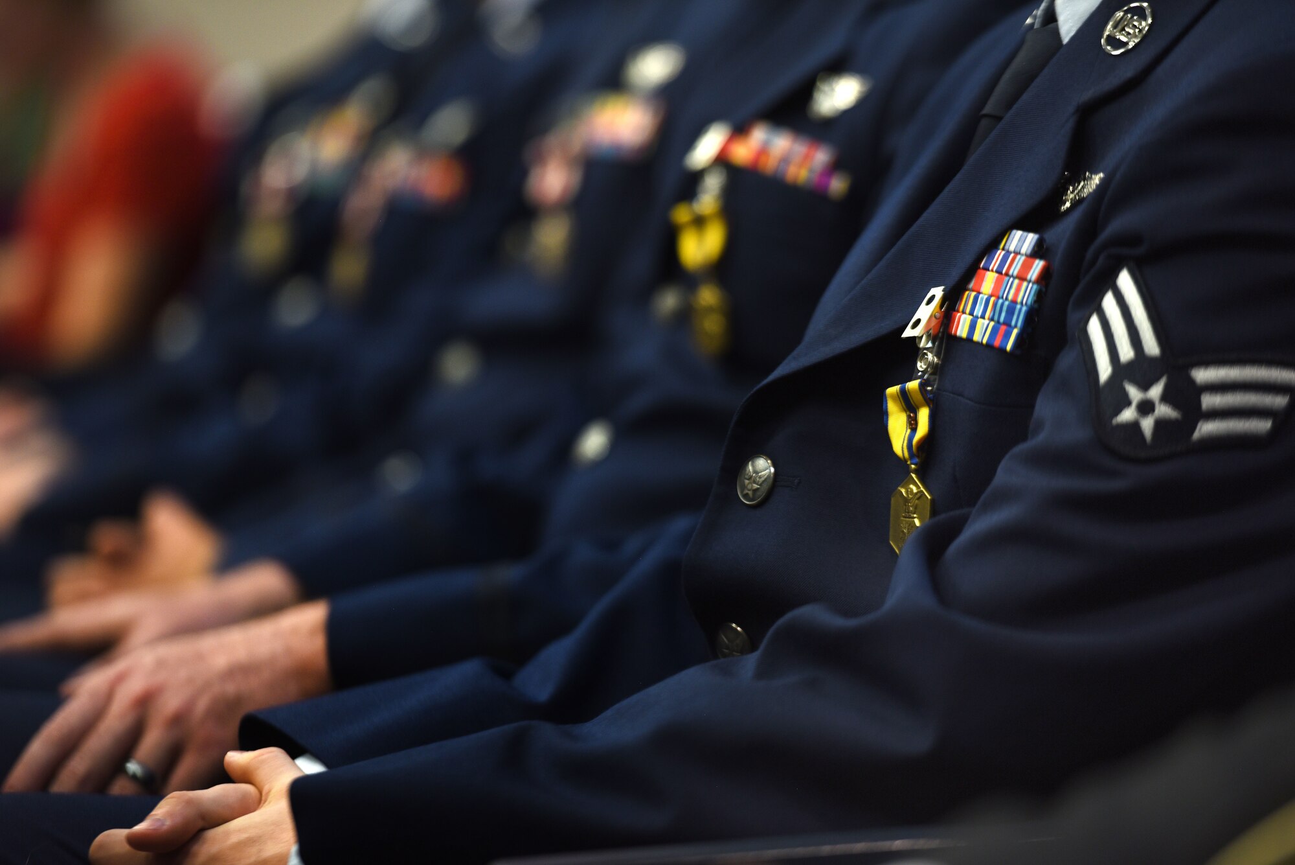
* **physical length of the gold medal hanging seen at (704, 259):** 5 inches
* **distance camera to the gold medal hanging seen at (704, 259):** 44 inches
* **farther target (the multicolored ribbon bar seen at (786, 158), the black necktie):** The multicolored ribbon bar
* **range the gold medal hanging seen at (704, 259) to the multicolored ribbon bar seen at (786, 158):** 3 inches
